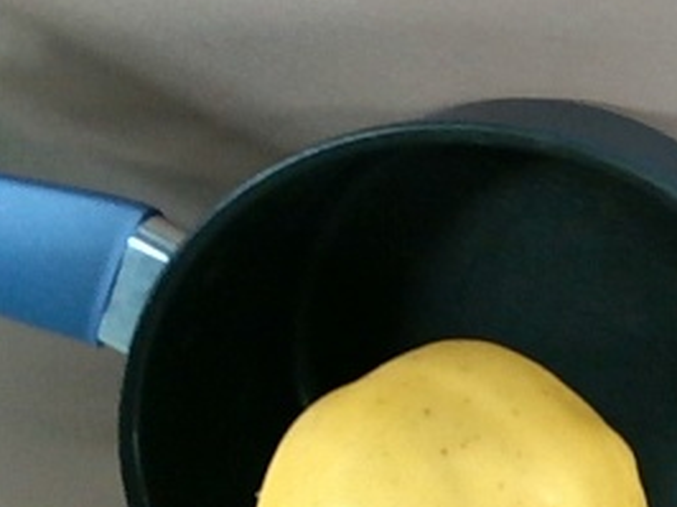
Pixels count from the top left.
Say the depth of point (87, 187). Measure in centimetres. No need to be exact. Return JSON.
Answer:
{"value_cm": 33}
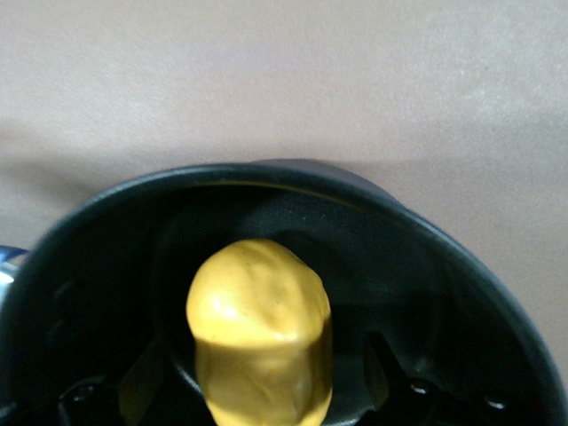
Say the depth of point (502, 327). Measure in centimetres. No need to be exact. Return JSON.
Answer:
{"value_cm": 9}
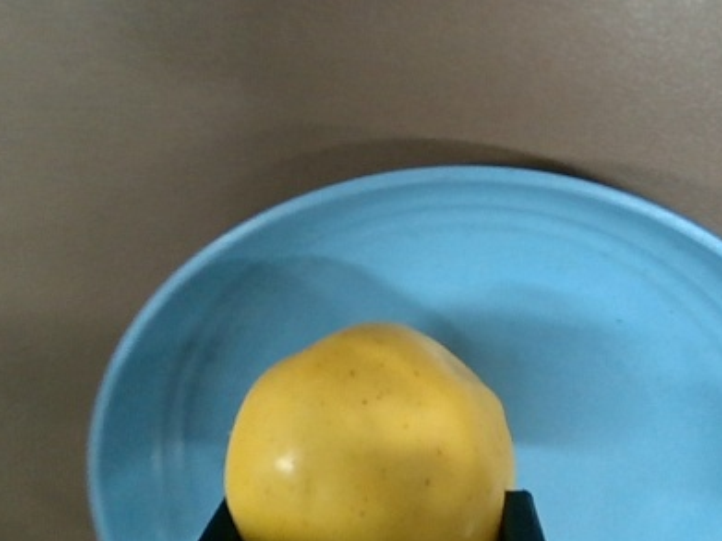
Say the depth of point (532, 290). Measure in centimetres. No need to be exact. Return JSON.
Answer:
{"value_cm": 17}
